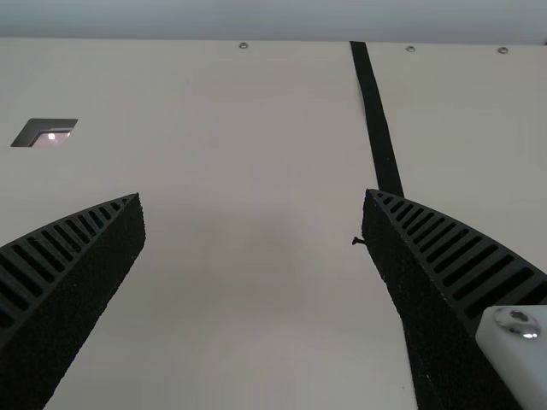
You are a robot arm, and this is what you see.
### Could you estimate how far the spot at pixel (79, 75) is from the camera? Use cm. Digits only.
48

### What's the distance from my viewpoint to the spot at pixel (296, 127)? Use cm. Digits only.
40

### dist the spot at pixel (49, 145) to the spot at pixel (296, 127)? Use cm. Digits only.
29

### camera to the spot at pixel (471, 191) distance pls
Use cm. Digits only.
34

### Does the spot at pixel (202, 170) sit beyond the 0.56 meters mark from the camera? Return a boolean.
false

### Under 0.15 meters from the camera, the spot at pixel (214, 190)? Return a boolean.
false

